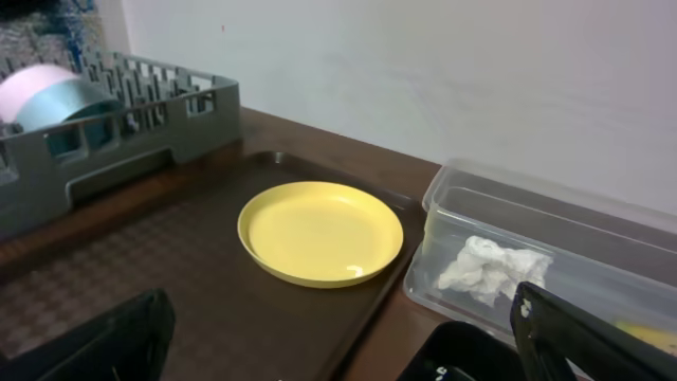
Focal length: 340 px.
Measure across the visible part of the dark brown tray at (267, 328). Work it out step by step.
Real size ≈ 35.3 cm
Opposite edges: (43, 264), (404, 267)
Size in the image = √((404 − 43)² + (267 − 264)²) = 361 px
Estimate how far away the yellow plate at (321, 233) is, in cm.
37.8
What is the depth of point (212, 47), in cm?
78.1
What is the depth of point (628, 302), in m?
0.242
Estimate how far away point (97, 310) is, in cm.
28.5
